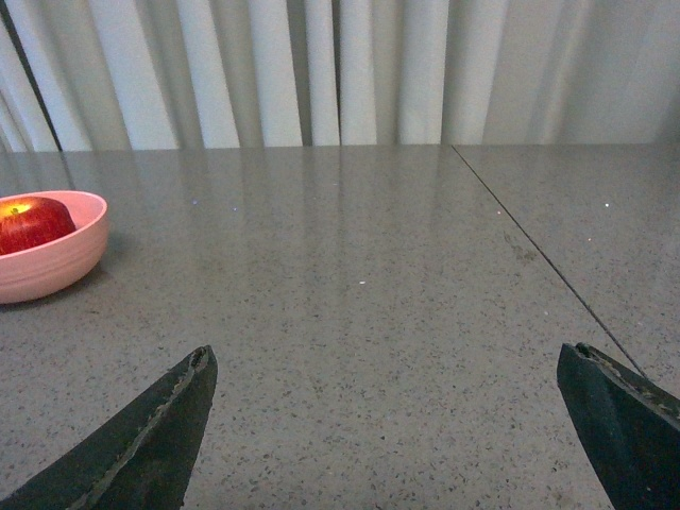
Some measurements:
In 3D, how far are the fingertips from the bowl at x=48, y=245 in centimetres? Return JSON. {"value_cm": 30.1}
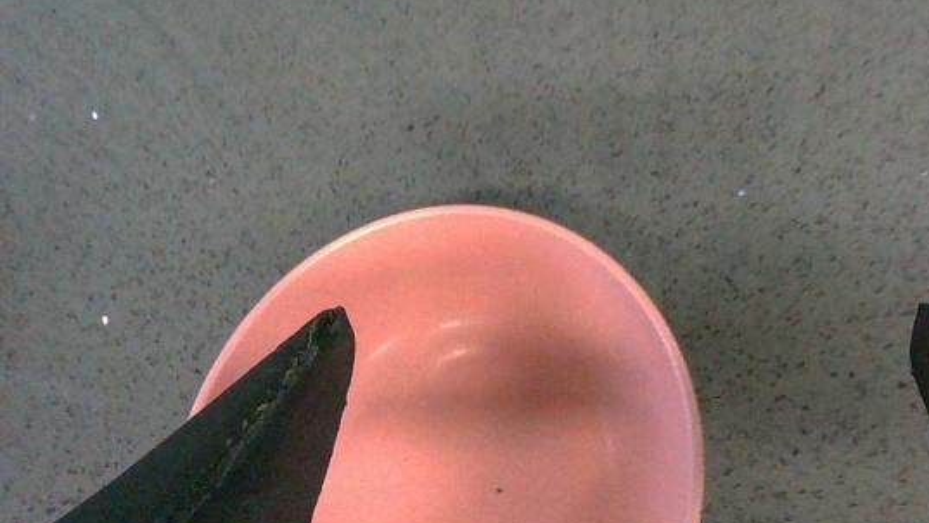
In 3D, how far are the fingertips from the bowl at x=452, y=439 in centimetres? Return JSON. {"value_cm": 15.6}
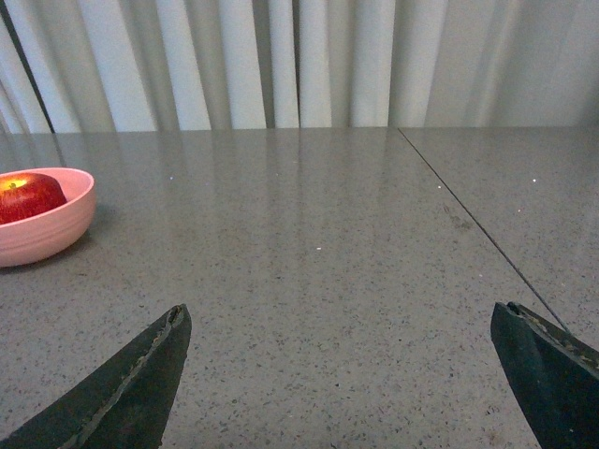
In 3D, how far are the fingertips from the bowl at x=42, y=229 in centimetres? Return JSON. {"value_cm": 30.7}
